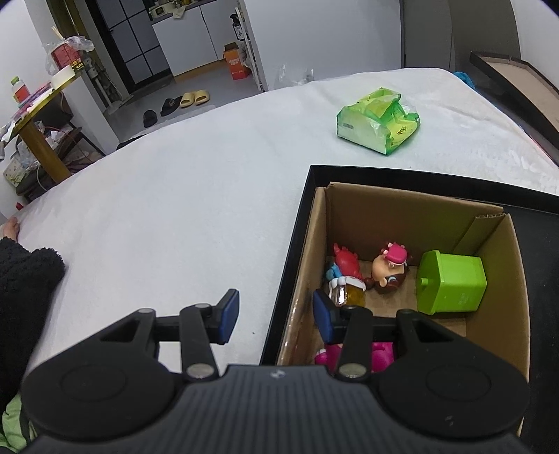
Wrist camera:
Need depth of the green tissue pack @ (377, 121) from the camera. (in mm)
Maybe 318 millimeters.
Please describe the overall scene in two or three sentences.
A black gripper is positioned over an open cardboard box on a white table. The box holds several colourful objects, and a crumpled green packet lies on the table behind it. In the background, part of a room with a grey floor and pale furnishings is visible.
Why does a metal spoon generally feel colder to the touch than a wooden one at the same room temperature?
Metal conducts heat away from the skin more quickly than wood does.
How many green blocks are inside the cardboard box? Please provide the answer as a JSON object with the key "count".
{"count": 1}
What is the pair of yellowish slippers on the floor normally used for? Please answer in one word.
Footwear
